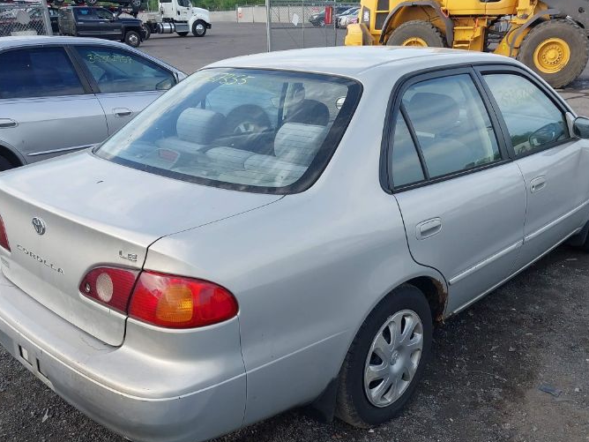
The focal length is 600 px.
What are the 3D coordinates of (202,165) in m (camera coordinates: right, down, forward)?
(-0.40, -0.24, 2.62)

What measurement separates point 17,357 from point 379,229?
157cm

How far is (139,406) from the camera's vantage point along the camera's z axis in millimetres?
1934

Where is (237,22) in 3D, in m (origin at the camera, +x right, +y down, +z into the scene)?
(-5.60, -19.60, 59.74)

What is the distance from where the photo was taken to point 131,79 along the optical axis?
6.14m

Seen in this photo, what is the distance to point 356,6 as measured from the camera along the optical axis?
25551mm

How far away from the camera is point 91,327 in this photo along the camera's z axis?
86.0 inches

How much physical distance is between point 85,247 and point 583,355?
8.88 feet

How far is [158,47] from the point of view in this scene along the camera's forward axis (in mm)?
28324

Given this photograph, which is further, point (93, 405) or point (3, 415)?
point (3, 415)

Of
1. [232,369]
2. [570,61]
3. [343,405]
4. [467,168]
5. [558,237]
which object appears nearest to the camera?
[232,369]

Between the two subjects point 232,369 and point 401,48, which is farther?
point 401,48

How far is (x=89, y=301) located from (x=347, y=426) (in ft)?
4.36

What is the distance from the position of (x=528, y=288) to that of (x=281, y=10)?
2034cm

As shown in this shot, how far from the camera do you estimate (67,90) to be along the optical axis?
18.7 feet

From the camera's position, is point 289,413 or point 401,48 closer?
point 289,413

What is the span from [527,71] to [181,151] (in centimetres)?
234

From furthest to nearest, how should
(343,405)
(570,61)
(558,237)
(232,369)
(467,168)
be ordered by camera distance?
1. (570,61)
2. (558,237)
3. (467,168)
4. (343,405)
5. (232,369)

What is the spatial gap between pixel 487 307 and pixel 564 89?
38.6ft

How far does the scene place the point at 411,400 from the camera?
2926mm

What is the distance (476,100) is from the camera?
327 cm

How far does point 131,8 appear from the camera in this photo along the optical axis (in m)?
36.1

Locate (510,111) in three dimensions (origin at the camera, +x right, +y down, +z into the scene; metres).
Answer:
(1.27, -0.64, 3.49)
